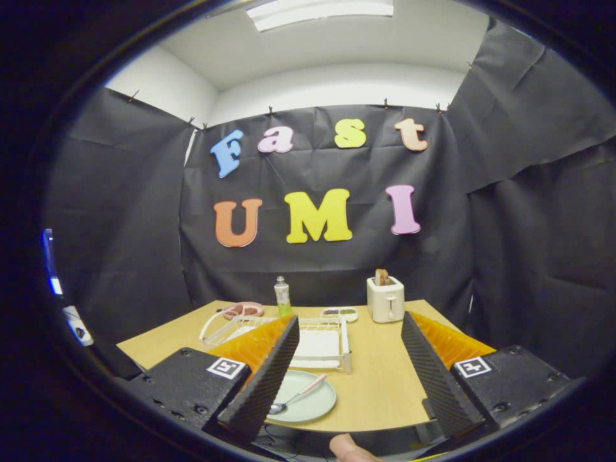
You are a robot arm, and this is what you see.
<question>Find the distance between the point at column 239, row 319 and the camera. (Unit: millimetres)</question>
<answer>Close to 691 mm.</answer>
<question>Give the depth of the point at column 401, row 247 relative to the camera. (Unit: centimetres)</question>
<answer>Roughly 101.1 cm from the viewpoint.</answer>
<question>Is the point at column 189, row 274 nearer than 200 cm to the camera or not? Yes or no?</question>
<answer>yes</answer>
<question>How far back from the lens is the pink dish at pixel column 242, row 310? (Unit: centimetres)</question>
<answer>Roughly 90.3 cm from the viewpoint.</answer>
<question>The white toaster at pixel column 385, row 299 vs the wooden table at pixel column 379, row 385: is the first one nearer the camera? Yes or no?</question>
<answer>no</answer>
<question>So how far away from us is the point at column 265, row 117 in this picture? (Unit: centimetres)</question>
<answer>Approximately 125.1 cm.</answer>
